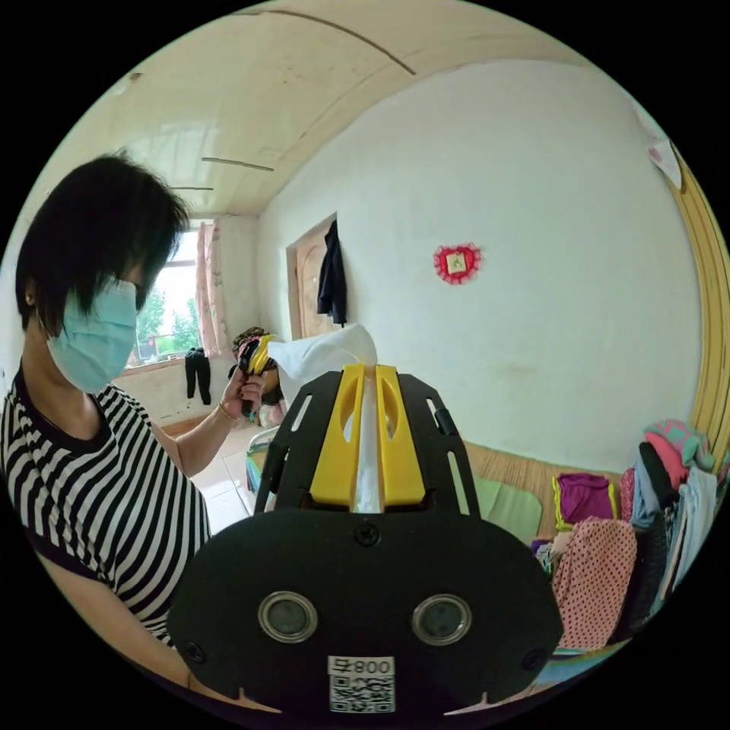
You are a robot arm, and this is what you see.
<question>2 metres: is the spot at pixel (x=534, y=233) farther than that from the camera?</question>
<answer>Nope.</answer>
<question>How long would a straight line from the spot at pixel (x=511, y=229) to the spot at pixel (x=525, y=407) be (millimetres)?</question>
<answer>Roughly 873 millimetres in a straight line.</answer>
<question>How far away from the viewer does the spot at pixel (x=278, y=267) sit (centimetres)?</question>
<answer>Close to 234 centimetres.</answer>
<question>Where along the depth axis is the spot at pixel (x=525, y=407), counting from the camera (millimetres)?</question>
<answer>Depth: 890 millimetres.</answer>
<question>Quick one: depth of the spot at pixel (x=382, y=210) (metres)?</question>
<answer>Approximately 1.19 metres.</answer>
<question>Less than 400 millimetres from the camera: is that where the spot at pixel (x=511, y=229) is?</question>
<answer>Nope.</answer>
